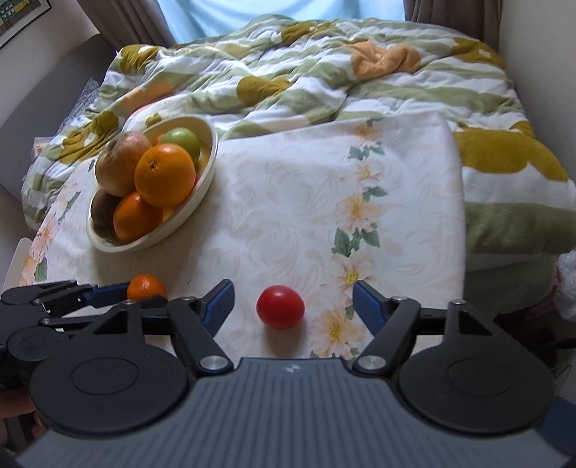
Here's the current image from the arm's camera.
closer: the red tomato @ (280, 307) or the rumpled striped quilt @ (324, 72):
red tomato
the point at (436, 239) camera depth (cm):
17.6
distance between the rumpled striped quilt @ (324, 72) and the mandarin @ (146, 287) (cm):
59.0
depth at the point at (241, 352) (cm):
17.8
the mandarin @ (146, 287) or the bowl @ (211, 158) in front:
mandarin
the point at (444, 136) depth value (cm):
21.6
